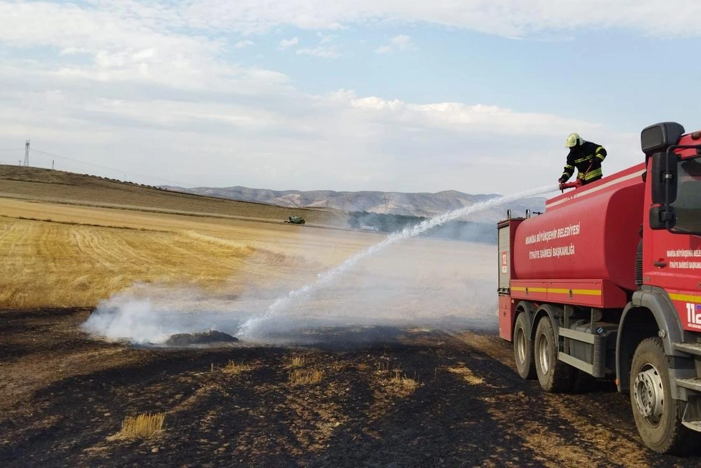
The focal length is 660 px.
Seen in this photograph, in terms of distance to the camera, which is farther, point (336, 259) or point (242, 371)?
point (336, 259)

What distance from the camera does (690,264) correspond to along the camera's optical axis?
631 centimetres

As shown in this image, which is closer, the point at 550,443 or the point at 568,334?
the point at 550,443

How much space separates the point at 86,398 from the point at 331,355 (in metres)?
5.38

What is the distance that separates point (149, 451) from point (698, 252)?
19.5 feet

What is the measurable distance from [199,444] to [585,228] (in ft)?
18.2

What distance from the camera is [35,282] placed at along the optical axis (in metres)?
23.2

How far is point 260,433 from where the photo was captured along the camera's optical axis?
7.89 metres

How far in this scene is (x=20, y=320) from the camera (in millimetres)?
16859

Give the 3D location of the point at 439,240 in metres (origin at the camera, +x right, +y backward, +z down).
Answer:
(9.31, -69.06, 0.63)

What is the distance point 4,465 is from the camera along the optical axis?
22.2 feet

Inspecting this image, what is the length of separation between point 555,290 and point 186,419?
5641 millimetres

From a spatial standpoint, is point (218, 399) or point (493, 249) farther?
point (493, 249)

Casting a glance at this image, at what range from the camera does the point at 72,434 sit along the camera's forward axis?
779 cm

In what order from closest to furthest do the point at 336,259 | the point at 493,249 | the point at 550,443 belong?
the point at 550,443
the point at 336,259
the point at 493,249

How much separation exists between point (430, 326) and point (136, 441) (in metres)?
12.8

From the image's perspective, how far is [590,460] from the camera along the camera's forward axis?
6738mm

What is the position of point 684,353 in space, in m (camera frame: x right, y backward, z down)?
(3.25, -6.39, 1.16)

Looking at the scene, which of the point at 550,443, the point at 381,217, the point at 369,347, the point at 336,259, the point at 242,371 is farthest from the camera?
the point at 381,217

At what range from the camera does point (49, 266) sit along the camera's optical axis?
26.8 metres

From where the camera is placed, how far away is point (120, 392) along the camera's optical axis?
9938 mm

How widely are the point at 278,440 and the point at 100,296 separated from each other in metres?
16.8

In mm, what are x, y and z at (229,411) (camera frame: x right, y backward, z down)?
(-1641, -8914, 2408)
